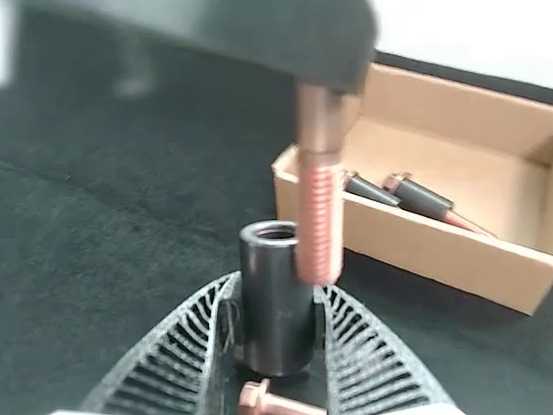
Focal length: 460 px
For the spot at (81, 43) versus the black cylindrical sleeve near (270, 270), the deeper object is the spot at (81, 43).
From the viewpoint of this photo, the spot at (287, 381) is 22.3 cm away.
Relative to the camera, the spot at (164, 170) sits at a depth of 35.1 cm.
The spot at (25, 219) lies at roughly 31.2 cm from the camera.
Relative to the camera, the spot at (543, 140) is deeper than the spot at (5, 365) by 9.1 cm.
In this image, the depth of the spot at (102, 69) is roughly 47.7 cm.
